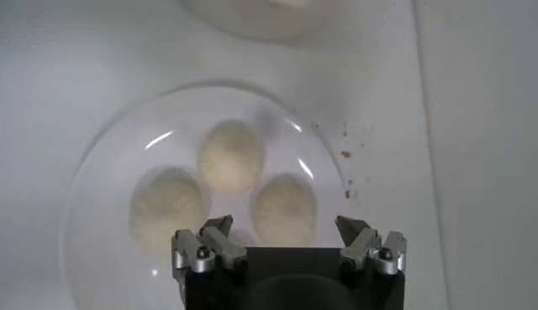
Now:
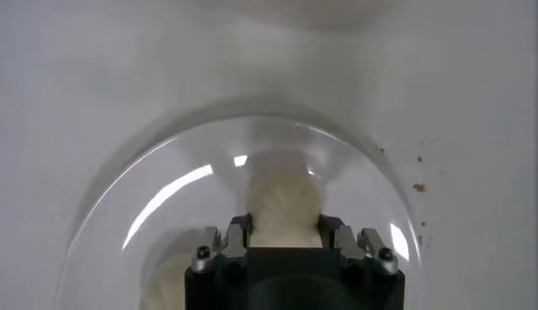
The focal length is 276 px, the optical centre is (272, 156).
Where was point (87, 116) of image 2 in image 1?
[107, 61]
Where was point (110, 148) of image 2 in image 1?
[122, 86]
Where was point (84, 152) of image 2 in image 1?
[102, 88]
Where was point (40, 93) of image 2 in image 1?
[74, 42]
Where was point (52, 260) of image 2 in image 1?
[65, 169]
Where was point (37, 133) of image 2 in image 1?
[68, 70]
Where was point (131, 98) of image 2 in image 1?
[143, 51]
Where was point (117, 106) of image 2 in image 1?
[131, 56]
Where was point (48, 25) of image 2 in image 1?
out of view
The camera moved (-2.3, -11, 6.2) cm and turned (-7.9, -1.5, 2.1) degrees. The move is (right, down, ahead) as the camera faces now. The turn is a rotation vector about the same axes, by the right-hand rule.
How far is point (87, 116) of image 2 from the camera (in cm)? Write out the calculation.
In image 1: (107, 61)
Lens distortion: small
Without the rotation = (107, 61) rotated by (7.9, 1.5, -2.1) degrees = (103, 24)
Disparity in y = 24 - 116 = -92 px
Pixels from centre = 24 - 156 = -132 px
Depth = (focal length * move down - pixels from centre * move ahead) / disparity = (276 * (-11) - (-132) * 6.2) / (-92) = (-3036 - (-818.4)) / (-92) = -2217.6 / (-92) = 24.1 cm
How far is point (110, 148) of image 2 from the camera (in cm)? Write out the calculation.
In image 1: (122, 86)
Lens distortion: small
Without the rotation = (122, 86) rotated by (7.9, 1.5, -2.1) degrees = (122, 51)
Disparity in y = 51 - 148 = -97 px
Pixels from centre = 51 - 156 = -105 px
Depth = (focal length * move down - pixels from centre * move ahead) / disparity = (276 * (-11) - (-105) * 6.2) / (-97) = (-3036 - (-651)) / (-97) = -2385 / (-97) = 24.6 cm
